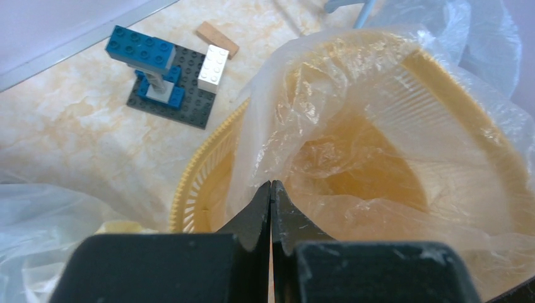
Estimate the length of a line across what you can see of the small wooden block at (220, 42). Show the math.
Real span ≈ 7.7 cm
Opposite edges: (199, 26), (235, 53)
Span in pixels = √((235 - 199)² + (53 - 26)²) = 45 px
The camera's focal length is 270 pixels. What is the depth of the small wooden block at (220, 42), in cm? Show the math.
Depth = focal length × real span / span in pixels = 270 × 7.7 / 45 = 46.2 cm
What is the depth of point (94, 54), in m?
0.437
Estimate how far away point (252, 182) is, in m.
0.150
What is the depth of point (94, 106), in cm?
42.3
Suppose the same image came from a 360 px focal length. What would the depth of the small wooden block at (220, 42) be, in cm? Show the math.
Depth = focal length × real span / span in pixels = 360 × 7.7 / 45 = 61.6 cm
